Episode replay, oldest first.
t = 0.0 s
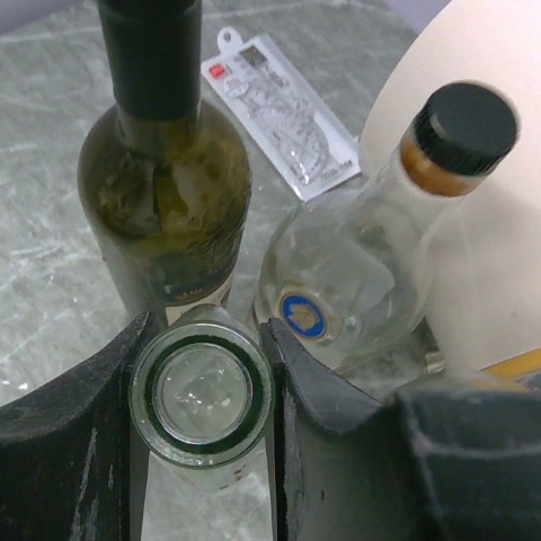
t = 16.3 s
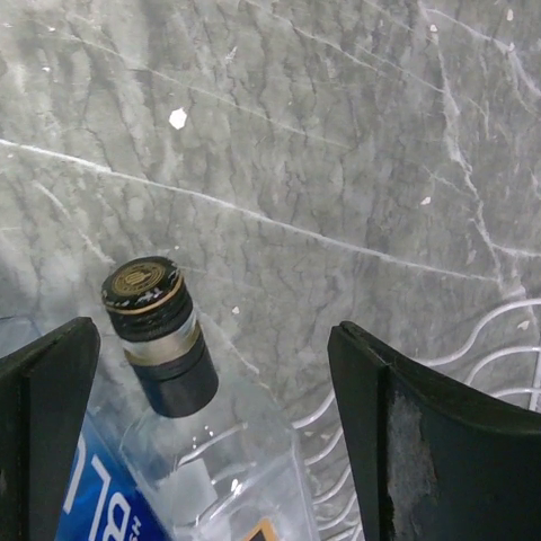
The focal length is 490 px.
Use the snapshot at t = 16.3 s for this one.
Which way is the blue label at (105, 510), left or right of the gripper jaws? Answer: To bring the tool in line with the blue label at (105, 510), nudge it left.
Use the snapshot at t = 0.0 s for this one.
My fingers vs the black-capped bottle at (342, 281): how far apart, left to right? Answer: The side offset from the fingertips to the black-capped bottle at (342, 281) works out to 5 cm right.
